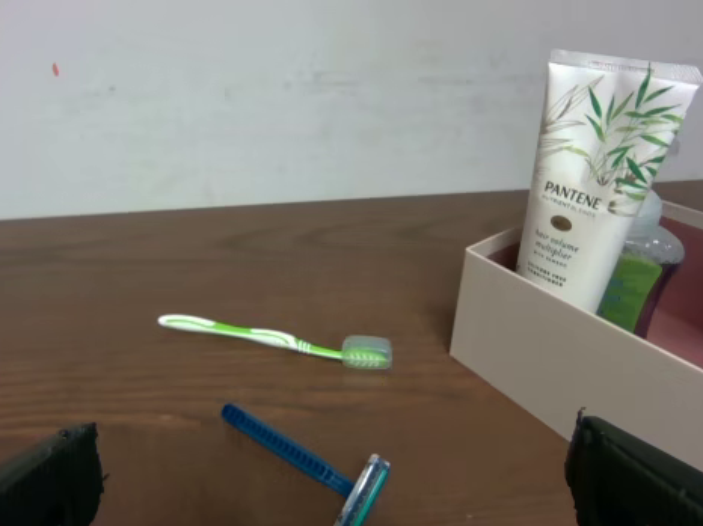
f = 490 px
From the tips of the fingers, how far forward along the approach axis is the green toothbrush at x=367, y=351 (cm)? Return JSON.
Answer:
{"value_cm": 22.3}
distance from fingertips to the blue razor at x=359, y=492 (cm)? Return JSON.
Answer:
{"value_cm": 18.3}
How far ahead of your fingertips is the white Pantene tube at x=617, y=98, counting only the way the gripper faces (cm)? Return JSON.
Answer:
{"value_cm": 19.1}
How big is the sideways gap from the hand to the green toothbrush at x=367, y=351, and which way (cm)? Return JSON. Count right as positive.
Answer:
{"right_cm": 3.1}
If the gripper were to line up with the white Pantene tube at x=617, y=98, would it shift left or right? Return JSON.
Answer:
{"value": "right"}
